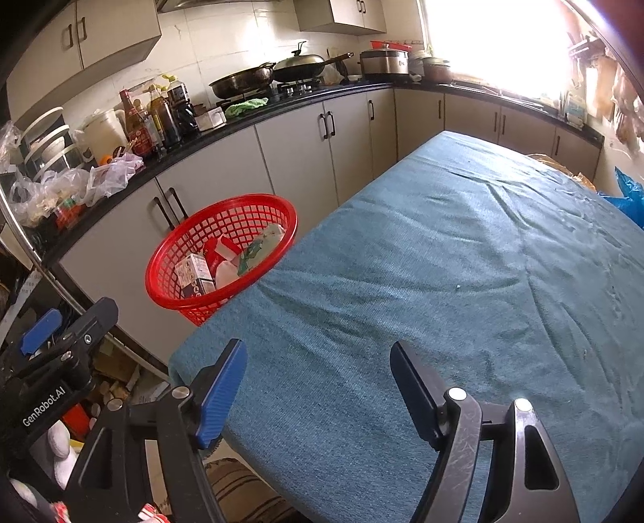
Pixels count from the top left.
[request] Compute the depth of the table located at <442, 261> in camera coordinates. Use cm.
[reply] ~20.4 centimetres
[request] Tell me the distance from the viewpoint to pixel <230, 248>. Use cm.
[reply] ~36.1 centimetres
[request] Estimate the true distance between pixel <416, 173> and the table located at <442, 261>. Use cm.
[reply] ~18.5 centimetres
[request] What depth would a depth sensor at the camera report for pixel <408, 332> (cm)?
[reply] ~16.5 centimetres
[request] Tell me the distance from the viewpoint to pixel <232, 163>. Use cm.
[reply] ~74.4 centimetres
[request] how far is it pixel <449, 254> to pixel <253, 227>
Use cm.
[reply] ~28.1 centimetres
